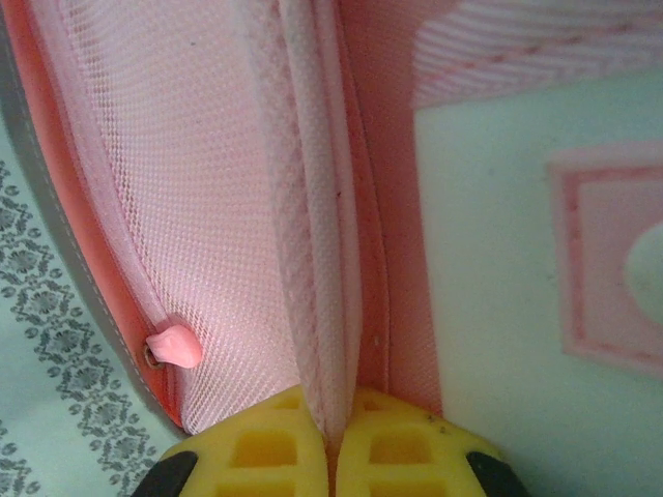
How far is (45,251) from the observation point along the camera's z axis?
0.55 m

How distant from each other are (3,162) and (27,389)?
29.9 cm

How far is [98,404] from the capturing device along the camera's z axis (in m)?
0.57

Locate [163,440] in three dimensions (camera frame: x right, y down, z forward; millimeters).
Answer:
(-262, 291, 627)

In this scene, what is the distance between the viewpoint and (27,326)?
1.733ft

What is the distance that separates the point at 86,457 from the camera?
0.56 metres

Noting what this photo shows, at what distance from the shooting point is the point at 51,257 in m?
0.56

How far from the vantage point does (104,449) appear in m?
0.57

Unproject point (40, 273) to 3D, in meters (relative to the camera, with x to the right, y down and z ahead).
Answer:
(-0.393, 0.028, 0.545)

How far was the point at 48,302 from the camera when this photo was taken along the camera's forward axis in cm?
54.7

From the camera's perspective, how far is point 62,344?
55.3 cm

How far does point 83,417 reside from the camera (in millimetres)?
560

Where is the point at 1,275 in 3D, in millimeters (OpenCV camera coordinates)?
(-422, 29, 516)
